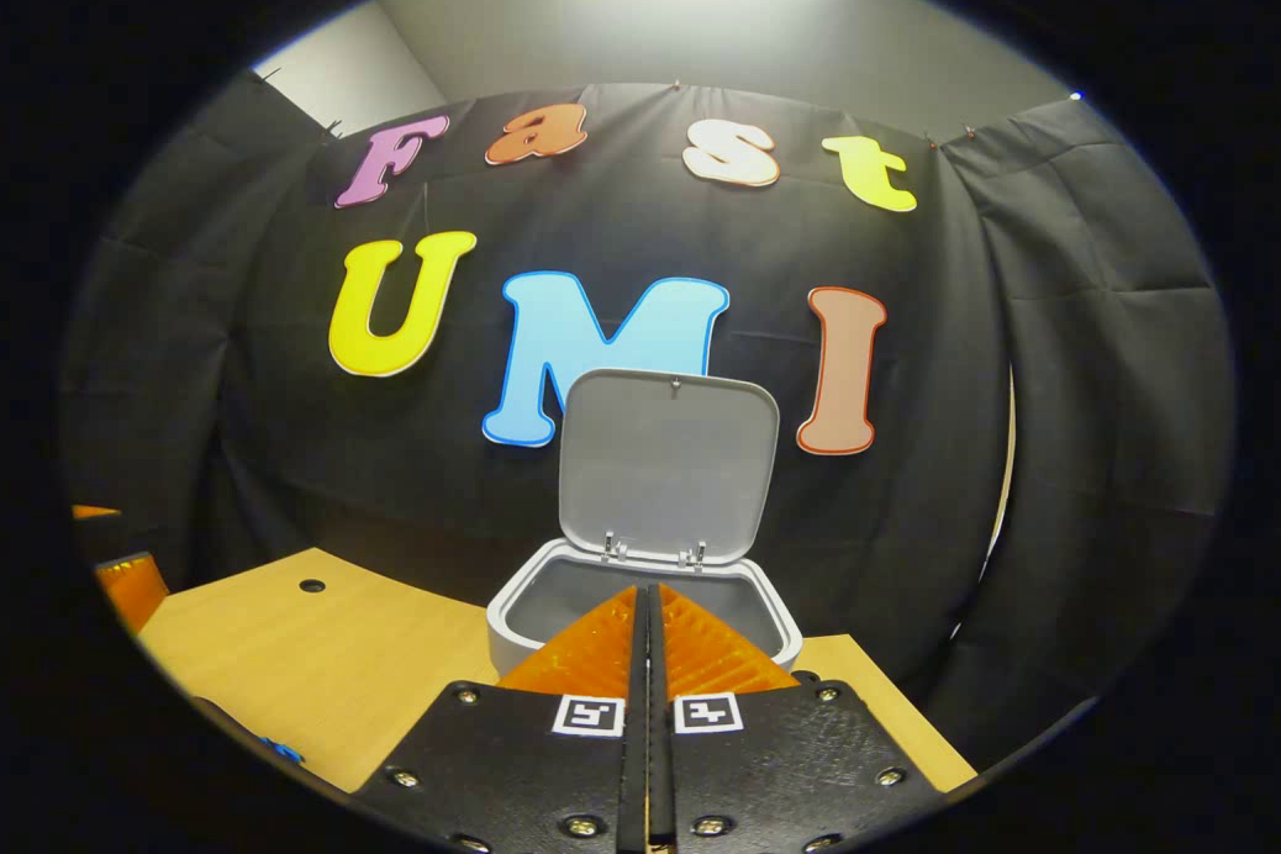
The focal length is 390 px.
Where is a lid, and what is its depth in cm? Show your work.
Pixel: (671, 432)
Edges: (560, 456), (770, 477)
Size in pixels = sqrt((770 - 560)^2 + (477 - 456)^2) = 211 px
True size ≈ 18.6 cm
Depth = focal length * true size / size in pixels = 390 * 18.6 / 211 = 34.4 cm
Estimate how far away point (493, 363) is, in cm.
55.7
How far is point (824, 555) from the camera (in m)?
0.586
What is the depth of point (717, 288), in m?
0.538
